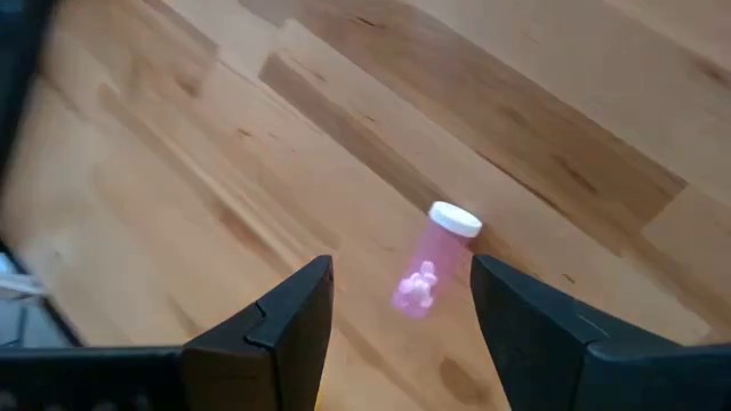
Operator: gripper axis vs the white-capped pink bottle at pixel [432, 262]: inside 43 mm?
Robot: No.
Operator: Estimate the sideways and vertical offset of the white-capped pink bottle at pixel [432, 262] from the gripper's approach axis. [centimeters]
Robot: right: 2.4 and down: 5.0
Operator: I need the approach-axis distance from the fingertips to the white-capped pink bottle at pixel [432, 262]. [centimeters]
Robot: 9.3
